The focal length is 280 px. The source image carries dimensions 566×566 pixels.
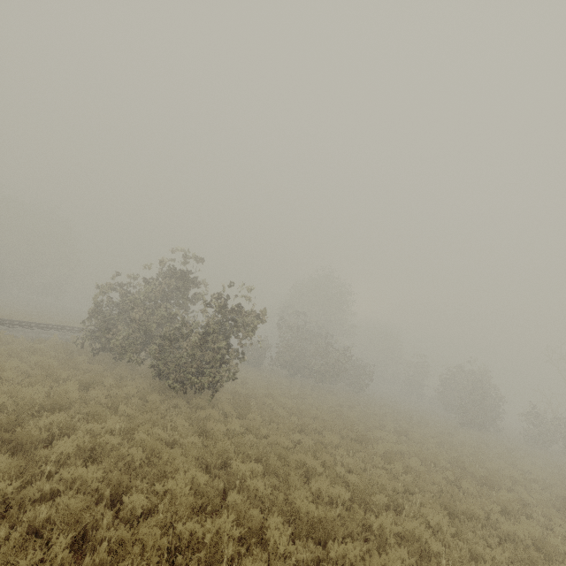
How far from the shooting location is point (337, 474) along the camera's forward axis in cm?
891

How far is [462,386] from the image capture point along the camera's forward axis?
2839 centimetres

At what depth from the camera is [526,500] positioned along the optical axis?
1043 centimetres

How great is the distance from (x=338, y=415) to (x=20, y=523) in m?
15.2

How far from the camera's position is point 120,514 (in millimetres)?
4672

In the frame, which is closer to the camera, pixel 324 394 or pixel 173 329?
pixel 173 329

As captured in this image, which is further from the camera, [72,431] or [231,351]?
[231,351]

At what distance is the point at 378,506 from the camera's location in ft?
24.0

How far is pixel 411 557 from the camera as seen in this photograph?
546 cm

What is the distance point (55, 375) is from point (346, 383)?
33.2 m

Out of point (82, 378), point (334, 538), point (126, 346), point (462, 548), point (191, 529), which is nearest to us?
point (191, 529)

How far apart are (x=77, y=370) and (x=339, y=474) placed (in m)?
11.9

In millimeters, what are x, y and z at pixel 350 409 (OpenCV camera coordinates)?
(4860, 9052, 20328)

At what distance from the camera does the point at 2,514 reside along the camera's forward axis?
14.5 feet

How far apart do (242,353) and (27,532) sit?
9277 mm

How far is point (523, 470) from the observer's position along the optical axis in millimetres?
15375

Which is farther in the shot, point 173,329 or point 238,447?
point 173,329

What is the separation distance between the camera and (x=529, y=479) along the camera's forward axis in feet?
42.7

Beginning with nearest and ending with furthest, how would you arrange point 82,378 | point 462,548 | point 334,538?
point 334,538 → point 462,548 → point 82,378

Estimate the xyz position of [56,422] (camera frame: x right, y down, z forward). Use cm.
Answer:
(-544, 334, 678)

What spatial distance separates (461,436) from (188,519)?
73.7 ft

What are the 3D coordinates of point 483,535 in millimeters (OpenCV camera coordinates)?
(5126, 6461, 7242)
